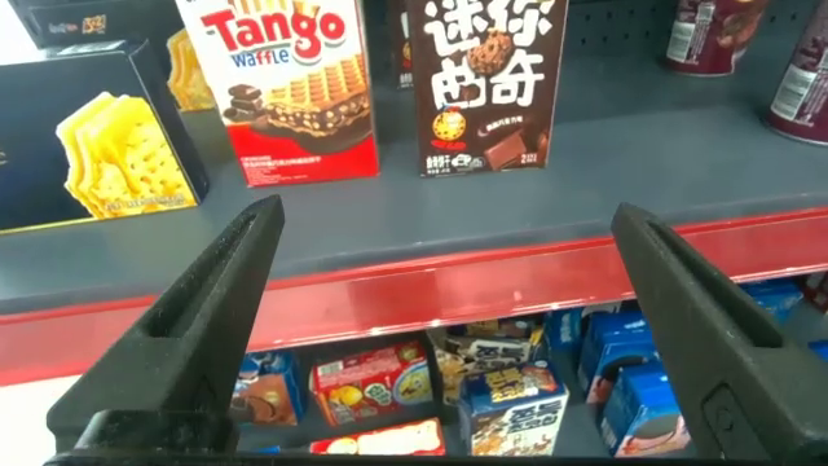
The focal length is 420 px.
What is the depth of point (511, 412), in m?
0.461
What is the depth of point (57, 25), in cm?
37.1
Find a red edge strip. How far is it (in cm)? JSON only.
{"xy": [453, 289], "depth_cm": 24.7}
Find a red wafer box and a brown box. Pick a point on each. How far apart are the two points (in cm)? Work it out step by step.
Red wafer box: pixel (371, 382), depth ≈ 56.9 cm
Brown box: pixel (487, 43), depth ≈ 24.8 cm
Gap in the image plane ≈ 32.4 cm
Depth gap = 56.9 - 24.8 = 32.1 cm
Total distance = √(gap in the image plane² + depth gap²) = √(32.4² + 32.1²) = 45.6 cm
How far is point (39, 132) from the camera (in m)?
0.249
